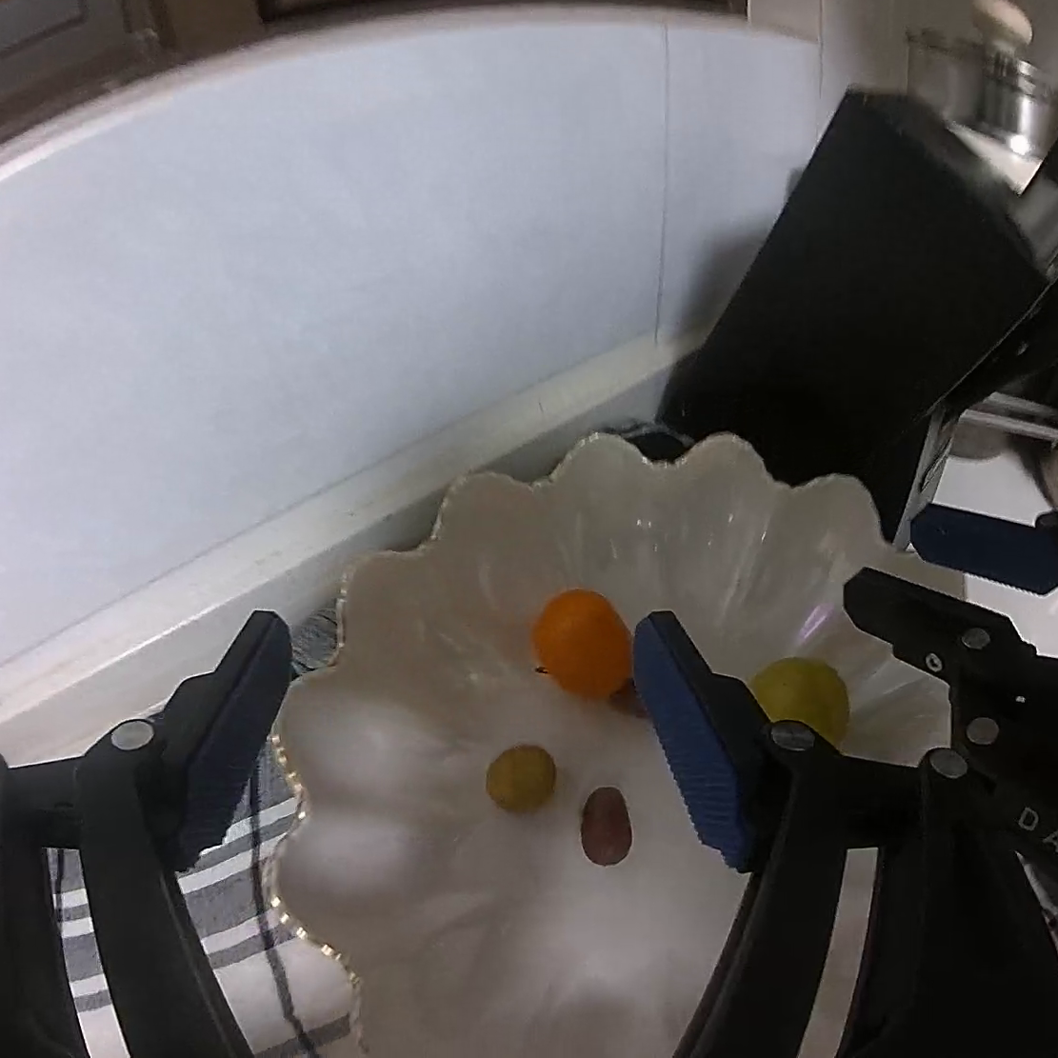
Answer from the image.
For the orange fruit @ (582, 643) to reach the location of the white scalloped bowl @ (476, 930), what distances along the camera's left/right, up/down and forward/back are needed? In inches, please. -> left by 1.6 / down by 4.0 / back by 2.0
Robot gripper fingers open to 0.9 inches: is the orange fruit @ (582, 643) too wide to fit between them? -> yes
